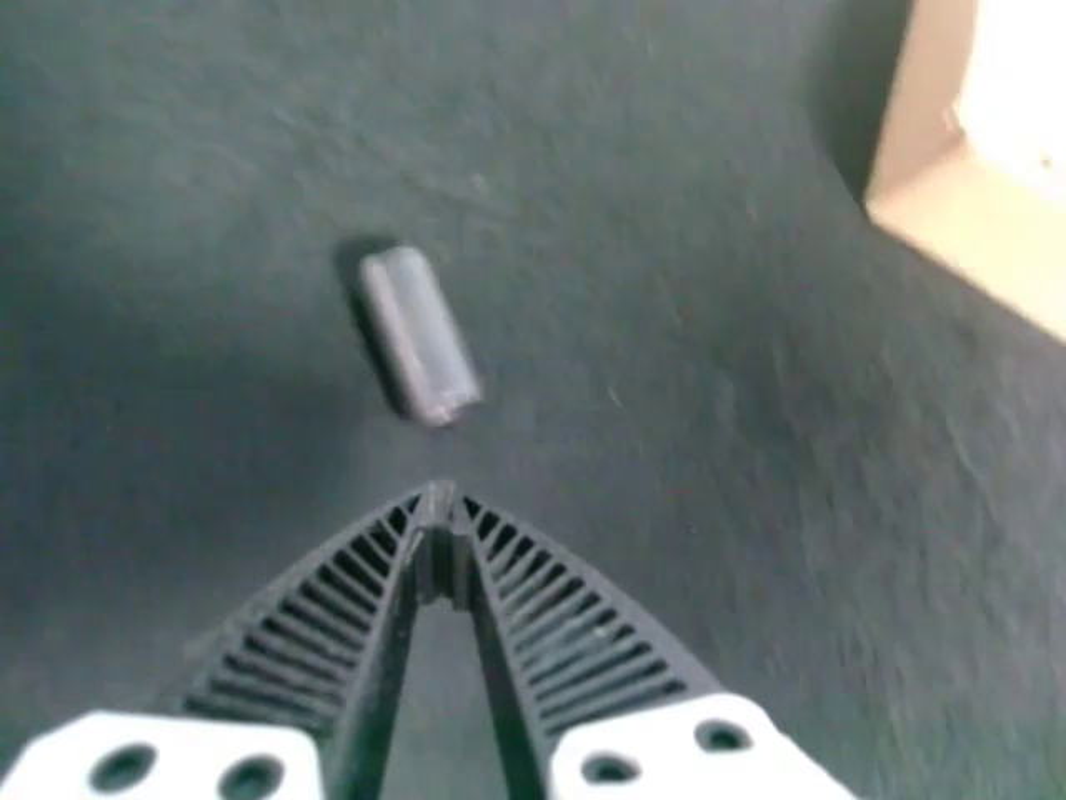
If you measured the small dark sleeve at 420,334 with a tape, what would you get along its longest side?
~0.038m

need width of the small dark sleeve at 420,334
~0.016m

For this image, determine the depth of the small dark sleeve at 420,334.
~0.152m

